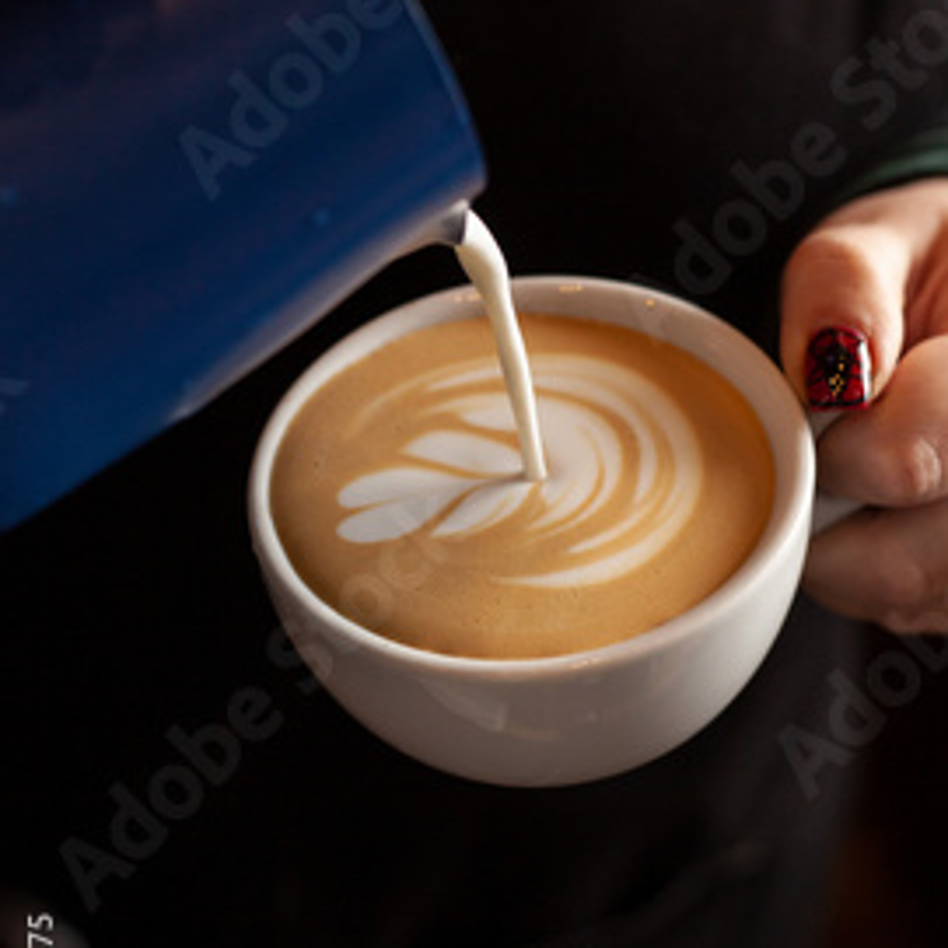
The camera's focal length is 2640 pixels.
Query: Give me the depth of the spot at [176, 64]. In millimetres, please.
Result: 387
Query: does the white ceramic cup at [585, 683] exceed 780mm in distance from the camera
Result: no
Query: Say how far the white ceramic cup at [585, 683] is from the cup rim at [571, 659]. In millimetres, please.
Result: 5
